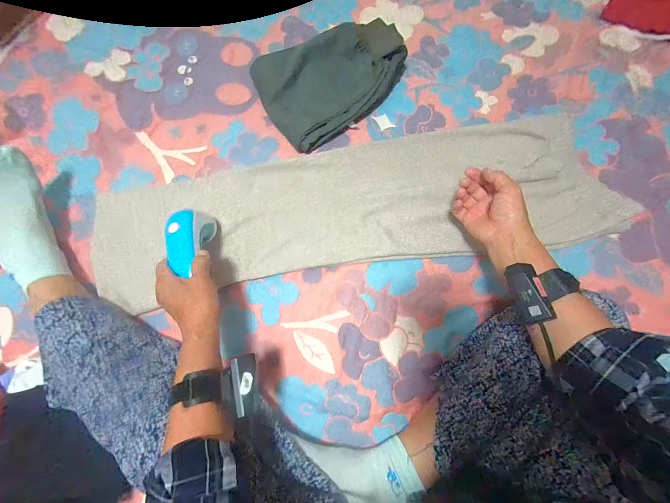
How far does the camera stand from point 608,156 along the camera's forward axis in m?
0.565

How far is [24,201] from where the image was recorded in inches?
17.73

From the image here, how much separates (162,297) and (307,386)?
25.3 cm

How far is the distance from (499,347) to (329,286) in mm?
271

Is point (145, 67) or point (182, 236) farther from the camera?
point (145, 67)

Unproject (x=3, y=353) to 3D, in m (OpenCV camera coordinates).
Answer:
(-0.541, 0.167, 0.465)

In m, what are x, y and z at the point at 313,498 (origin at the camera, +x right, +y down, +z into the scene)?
(-0.028, 0.321, 0.371)

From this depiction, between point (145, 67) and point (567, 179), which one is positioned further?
point (145, 67)

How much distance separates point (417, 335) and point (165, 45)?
802mm

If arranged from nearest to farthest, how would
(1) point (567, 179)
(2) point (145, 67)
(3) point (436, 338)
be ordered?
(3) point (436, 338)
(1) point (567, 179)
(2) point (145, 67)

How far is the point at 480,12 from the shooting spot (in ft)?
2.232

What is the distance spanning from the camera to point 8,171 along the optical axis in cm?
43.7

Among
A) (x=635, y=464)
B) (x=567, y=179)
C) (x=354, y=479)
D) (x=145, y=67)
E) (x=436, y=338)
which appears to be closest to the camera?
(x=635, y=464)

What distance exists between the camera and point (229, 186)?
21.53 inches

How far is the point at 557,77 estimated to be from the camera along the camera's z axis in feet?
2.064

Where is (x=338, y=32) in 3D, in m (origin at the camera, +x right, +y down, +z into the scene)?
(0.007, -0.440, 0.572)

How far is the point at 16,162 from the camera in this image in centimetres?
44.3

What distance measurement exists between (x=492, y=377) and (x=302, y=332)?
0.288m

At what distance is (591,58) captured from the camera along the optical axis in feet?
2.064

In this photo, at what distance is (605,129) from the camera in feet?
1.926

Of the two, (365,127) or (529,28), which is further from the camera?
(529,28)

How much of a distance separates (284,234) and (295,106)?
266mm

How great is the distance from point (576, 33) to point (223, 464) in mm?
1014
